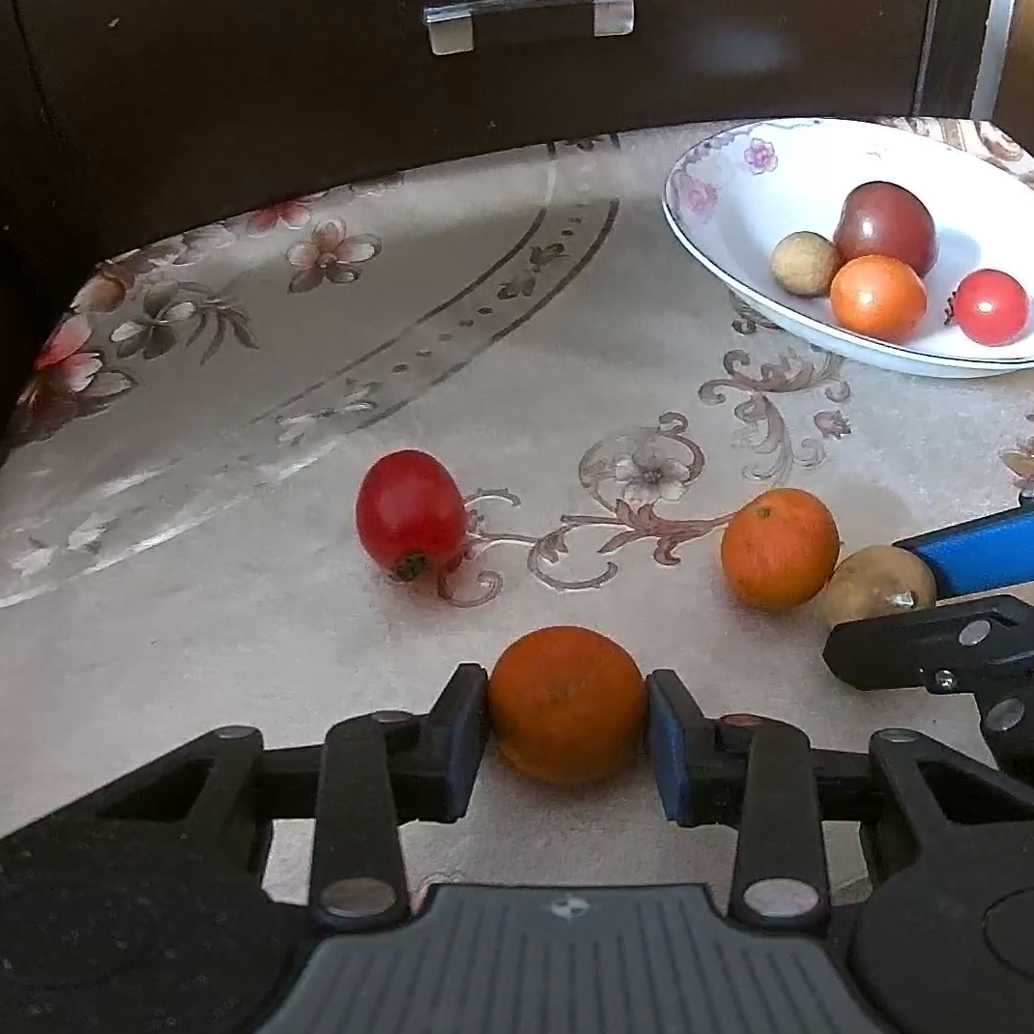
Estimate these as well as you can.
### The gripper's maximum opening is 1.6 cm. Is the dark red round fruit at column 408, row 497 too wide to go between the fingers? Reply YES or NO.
YES

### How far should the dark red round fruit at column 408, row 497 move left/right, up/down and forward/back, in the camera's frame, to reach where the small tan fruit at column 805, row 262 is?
12.7 cm right, 8.7 cm up, 5.8 cm forward

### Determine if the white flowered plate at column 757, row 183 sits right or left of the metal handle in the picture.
right

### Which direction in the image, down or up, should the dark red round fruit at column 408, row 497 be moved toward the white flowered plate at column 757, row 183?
up

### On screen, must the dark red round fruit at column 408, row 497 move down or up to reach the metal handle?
up

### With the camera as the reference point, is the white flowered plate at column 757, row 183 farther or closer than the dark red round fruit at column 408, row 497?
farther

